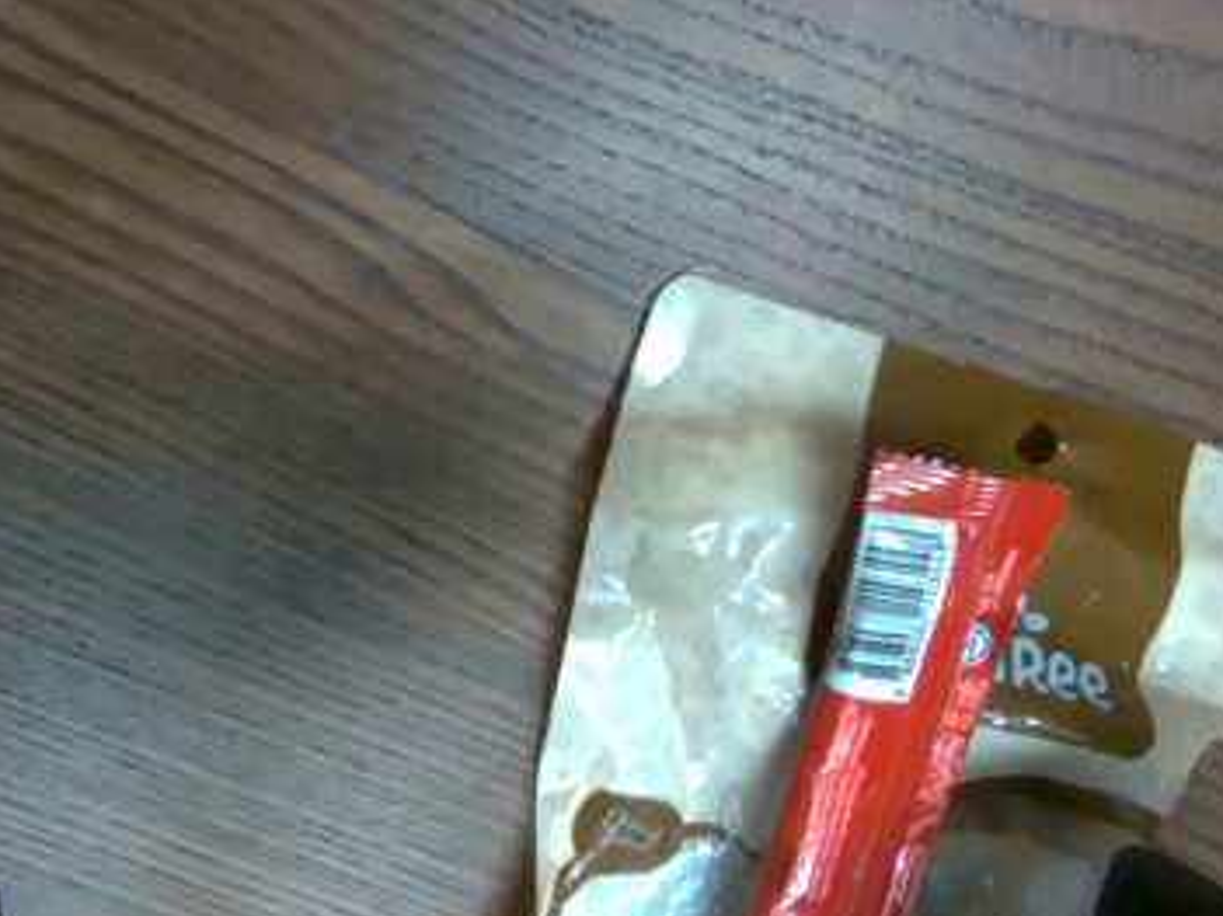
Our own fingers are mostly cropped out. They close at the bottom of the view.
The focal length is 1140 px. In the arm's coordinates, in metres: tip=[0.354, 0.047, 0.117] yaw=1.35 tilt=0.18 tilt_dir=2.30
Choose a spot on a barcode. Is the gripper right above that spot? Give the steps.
Barcode: pixel (893, 597)
Spot straight below the gripper: (444, 489)
Offset right in the picture ≈ 0.074 m
Offset up in the picture ≈ -0.010 m
Picture right, in the arm's axes = (cos(yaw), sin(yaw)) = (cos(1.35), sin(1.35)) = (0.219, 0.976)
Picture up, in the arm's axes = (-sin(yaw), cos(yaw)) = (-0.976, 0.219)
Move = offset right × picture right + offset up × picture up = 0.074 × (0.219, 0.976) + (-0.010) × (-0.976, 0.219) = (0.026, 0.070) m
Goal = tip + move = (0.354, 0.047) + (0.026, 0.070) = (0.380, 0.117) m
Distance to move = √(0.026² + 0.070²) = 0.075 m
Lined up (within 0.02 m)? 0.075 ≥ 0.02, so no
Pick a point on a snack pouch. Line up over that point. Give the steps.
Snack pouch: pixel (1158, 646)
Spot straight below the gripper: (444, 489)
Offset right in the picture ≈ 0.138 m
Offset up in the picture ≈ -0.029 m
Picture right, in the arm's axes = (cos(yaw), sin(yaw)) = (cos(1.35), sin(1.35)) = (0.219, 0.976)
Picture up, in the arm's axes = (-sin(yaw), cos(yaw)) = (-0.976, 0.219)
Move = offset right × picture right + offset up × picture up = 0.138 × (0.219, 0.976) + (-0.029) × (-0.976, 0.219) = (0.059, 0.128) m
Goal = tip + move = (0.354, 0.047) + (0.059, 0.128) = (0.413, 0.175) m
Distance to move = √(0.059² + 0.128²) = 0.141 m
Already lined up (within 0.02 m)? 0.141 ≥ 0.02, so no
